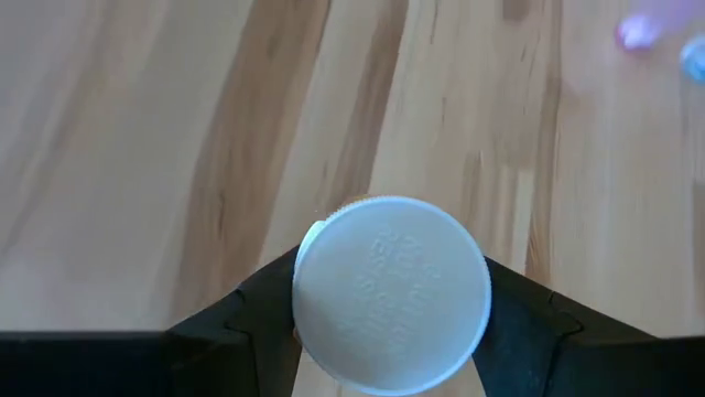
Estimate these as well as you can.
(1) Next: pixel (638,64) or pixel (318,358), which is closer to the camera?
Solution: pixel (318,358)
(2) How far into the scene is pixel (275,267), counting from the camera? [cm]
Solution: ~8.7 cm
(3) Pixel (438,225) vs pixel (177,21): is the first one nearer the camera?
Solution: yes
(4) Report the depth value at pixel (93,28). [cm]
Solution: ~19.0 cm
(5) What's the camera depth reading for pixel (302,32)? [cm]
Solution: ~20.2 cm
